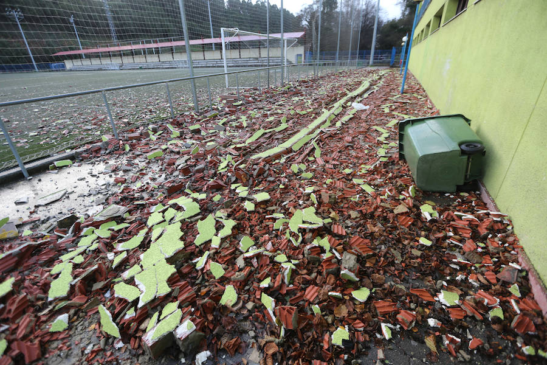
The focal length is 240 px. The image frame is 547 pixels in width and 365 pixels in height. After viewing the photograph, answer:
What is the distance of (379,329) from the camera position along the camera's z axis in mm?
1761

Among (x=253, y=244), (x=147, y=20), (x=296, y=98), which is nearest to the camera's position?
(x=253, y=244)

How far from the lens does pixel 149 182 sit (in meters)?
3.78

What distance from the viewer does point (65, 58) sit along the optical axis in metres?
32.3

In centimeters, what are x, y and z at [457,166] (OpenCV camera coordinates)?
(219, -18, 290)

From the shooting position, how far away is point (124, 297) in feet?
6.55

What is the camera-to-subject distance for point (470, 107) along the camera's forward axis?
3959mm

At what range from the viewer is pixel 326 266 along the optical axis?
7.21ft

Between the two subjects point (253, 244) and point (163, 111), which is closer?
point (253, 244)

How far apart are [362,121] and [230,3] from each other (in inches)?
451

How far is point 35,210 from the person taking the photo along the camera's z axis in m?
3.11

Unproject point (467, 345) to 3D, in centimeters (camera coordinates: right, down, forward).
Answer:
(129, 109, 163)

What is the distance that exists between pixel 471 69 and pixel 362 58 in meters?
41.0

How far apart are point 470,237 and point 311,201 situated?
1652 millimetres

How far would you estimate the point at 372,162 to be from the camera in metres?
4.21

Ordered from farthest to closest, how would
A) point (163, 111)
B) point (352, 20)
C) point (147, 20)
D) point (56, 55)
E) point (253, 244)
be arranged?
point (56, 55) > point (352, 20) > point (147, 20) > point (163, 111) > point (253, 244)

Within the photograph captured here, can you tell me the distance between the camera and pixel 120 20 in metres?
17.3

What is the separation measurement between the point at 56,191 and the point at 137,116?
13.8 ft

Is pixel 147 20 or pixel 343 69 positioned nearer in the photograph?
pixel 147 20

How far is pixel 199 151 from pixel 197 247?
102 inches

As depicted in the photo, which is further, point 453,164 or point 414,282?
point 453,164

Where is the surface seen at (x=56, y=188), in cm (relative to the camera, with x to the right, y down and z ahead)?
(-323, 9, 364)

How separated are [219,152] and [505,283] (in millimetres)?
4178
